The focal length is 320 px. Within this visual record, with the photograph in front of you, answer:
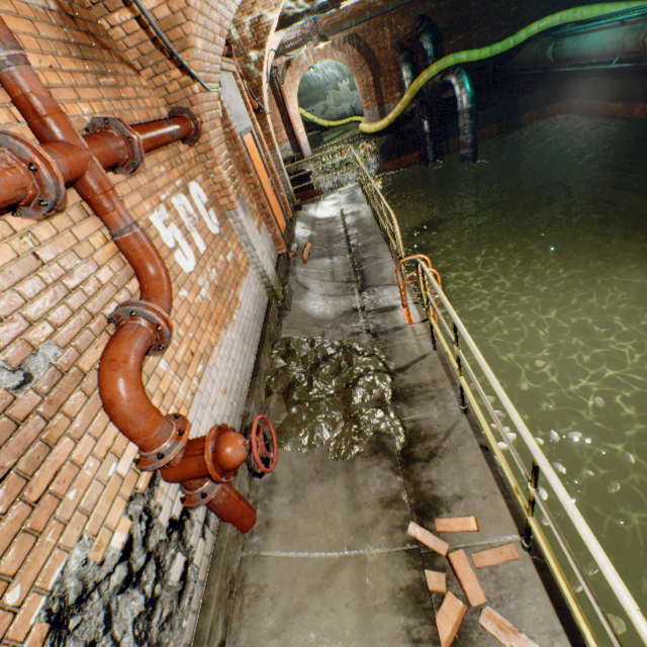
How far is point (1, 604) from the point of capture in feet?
3.99

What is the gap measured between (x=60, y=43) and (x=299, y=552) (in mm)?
4183

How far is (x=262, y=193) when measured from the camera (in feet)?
20.0

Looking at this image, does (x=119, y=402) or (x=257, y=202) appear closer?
(x=119, y=402)

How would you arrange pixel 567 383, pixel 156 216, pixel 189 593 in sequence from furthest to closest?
pixel 567 383, pixel 156 216, pixel 189 593

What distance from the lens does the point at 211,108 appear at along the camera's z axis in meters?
3.94

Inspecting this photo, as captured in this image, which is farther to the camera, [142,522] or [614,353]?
[614,353]

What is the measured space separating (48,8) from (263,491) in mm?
4032

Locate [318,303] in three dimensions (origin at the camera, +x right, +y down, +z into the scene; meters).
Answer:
(-0.08, -0.34, 5.65)

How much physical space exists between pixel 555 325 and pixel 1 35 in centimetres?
1310

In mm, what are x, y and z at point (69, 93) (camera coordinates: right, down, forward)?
(-1761, -1593, 2240)

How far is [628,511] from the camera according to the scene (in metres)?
6.46

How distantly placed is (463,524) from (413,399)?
1.37m

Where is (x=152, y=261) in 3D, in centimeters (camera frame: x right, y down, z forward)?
(-124, -45, 235)

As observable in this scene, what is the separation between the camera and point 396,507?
2.80m

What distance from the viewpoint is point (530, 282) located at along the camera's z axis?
12.7 metres

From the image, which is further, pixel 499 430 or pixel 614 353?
pixel 614 353

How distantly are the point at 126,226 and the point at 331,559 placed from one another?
2932mm

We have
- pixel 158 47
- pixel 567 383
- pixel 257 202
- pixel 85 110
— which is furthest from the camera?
pixel 567 383

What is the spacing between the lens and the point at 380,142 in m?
15.6

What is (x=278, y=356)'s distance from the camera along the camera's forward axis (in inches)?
174

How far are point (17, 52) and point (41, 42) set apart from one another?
2.13 feet

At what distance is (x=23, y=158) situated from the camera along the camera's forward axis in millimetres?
1518
